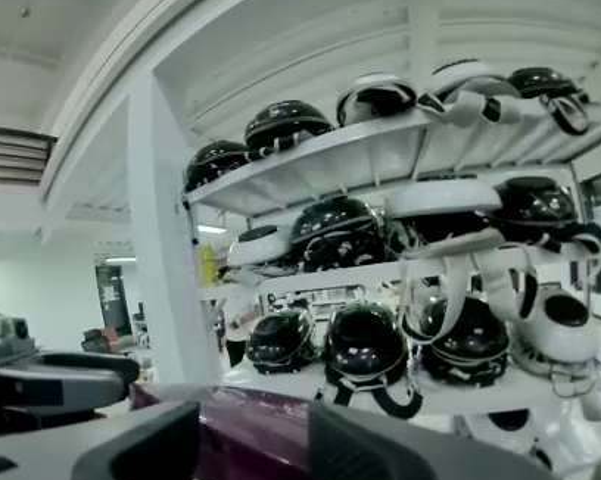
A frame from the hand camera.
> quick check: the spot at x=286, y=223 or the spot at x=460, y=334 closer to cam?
spot at x=460, y=334
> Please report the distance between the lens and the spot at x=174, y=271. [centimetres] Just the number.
81.1
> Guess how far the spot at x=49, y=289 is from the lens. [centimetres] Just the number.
210.2
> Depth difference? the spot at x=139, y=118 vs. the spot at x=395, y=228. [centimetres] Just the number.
19.7
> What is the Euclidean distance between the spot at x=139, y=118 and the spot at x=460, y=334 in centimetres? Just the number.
160.1
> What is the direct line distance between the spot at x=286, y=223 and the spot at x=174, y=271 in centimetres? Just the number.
75.2
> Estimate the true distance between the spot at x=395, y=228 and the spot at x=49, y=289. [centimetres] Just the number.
447.4
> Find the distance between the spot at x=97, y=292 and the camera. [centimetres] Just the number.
288.7
